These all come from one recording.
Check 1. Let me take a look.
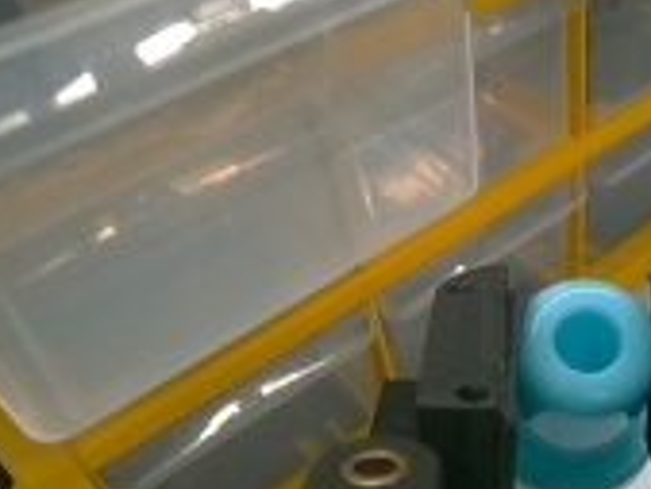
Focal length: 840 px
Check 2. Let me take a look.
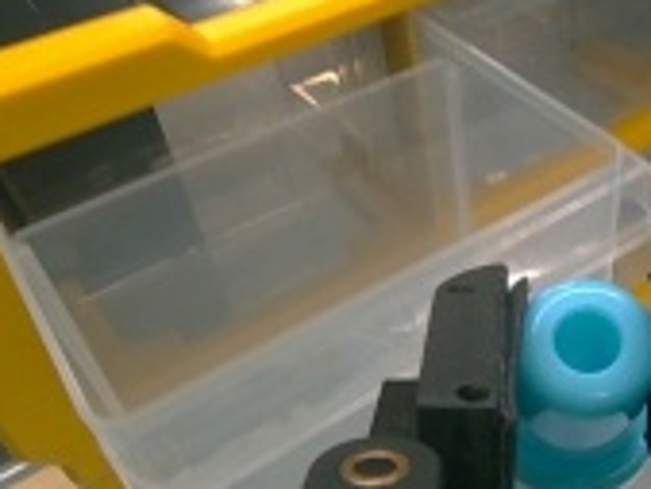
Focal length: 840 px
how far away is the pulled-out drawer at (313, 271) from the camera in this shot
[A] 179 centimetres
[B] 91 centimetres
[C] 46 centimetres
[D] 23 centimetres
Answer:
[D] 23 centimetres
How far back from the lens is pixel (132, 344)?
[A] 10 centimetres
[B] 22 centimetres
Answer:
[B] 22 centimetres
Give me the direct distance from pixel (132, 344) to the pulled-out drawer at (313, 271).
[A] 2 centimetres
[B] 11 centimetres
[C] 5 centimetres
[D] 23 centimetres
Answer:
[C] 5 centimetres
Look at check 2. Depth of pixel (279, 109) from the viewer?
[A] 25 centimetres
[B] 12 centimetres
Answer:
[A] 25 centimetres
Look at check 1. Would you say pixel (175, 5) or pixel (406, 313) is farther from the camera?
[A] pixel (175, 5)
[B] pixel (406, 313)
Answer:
[B] pixel (406, 313)
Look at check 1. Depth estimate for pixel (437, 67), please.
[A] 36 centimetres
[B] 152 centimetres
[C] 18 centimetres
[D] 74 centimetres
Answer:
[C] 18 centimetres
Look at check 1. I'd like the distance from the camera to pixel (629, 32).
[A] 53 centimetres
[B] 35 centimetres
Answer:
[B] 35 centimetres
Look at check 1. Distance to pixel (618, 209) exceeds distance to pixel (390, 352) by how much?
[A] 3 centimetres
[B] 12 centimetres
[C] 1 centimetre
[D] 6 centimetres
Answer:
[D] 6 centimetres
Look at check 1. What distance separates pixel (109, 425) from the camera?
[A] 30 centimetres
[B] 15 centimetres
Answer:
[A] 30 centimetres
